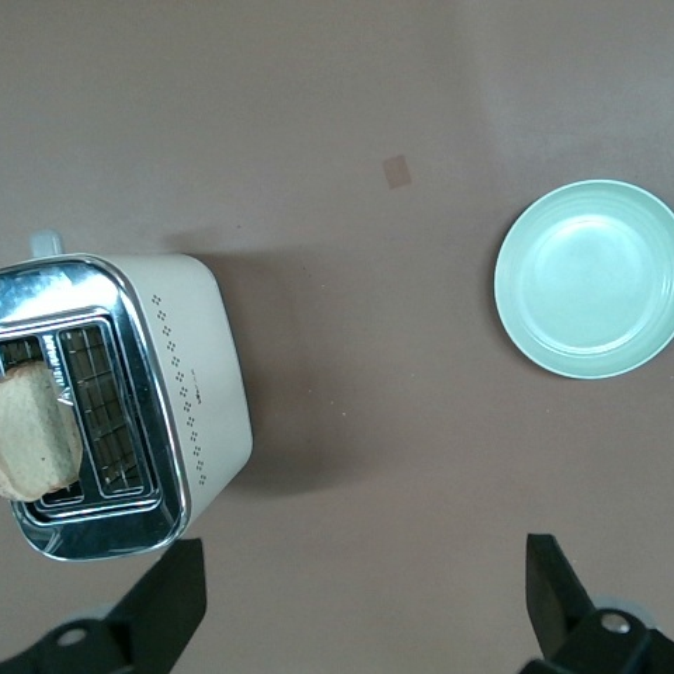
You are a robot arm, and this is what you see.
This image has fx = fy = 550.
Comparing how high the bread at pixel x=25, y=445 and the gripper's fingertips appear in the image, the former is higher.
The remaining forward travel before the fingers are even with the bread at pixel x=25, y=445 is 244mm.
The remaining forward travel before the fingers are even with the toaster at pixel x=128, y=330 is 253mm.
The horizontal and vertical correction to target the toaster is 199mm to the left and 50mm up.
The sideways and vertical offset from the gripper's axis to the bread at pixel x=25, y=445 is 278mm to the left and 38mm down.
